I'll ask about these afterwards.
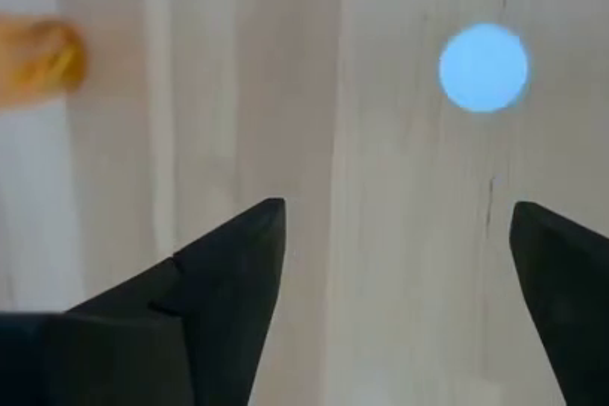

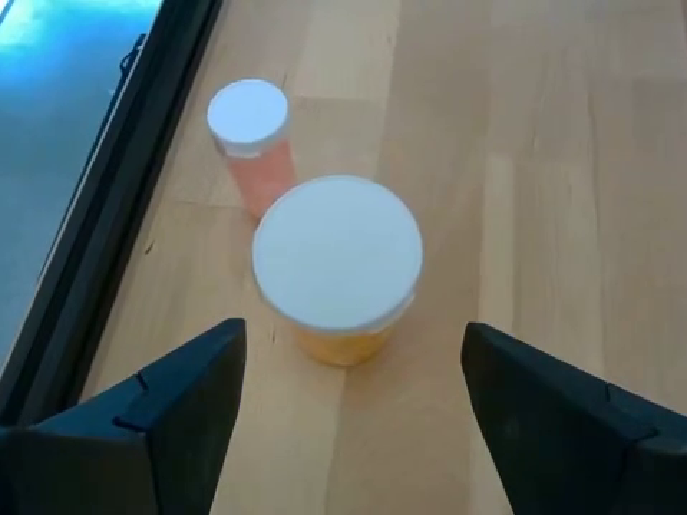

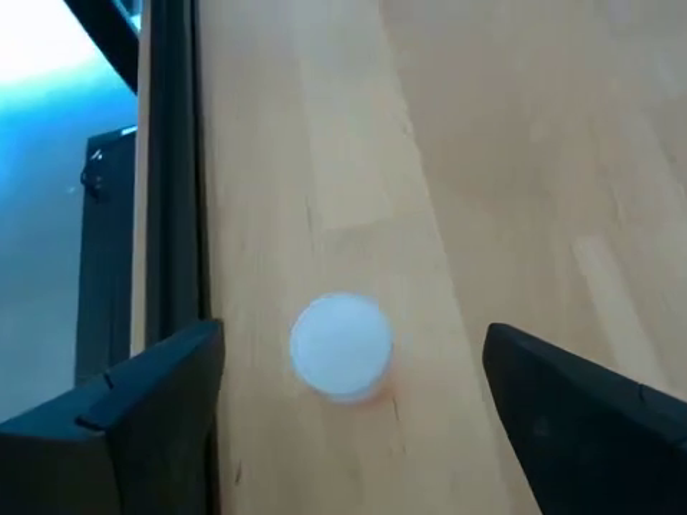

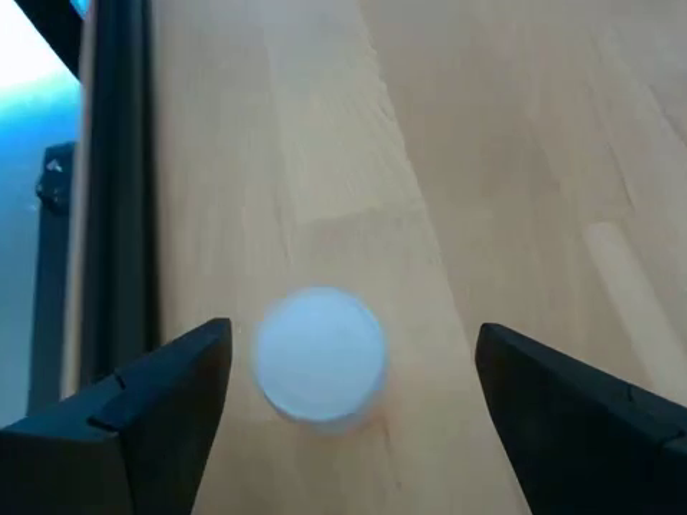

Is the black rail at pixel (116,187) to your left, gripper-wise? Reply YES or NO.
YES
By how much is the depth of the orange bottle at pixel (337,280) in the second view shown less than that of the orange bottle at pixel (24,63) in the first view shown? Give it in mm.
86 millimetres
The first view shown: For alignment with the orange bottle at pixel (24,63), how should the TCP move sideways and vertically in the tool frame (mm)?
152 millimetres to the left and 17 millimetres up
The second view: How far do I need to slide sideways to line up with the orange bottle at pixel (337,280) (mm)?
4 millimetres to the left
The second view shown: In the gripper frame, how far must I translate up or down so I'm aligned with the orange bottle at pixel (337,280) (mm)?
11 millimetres up
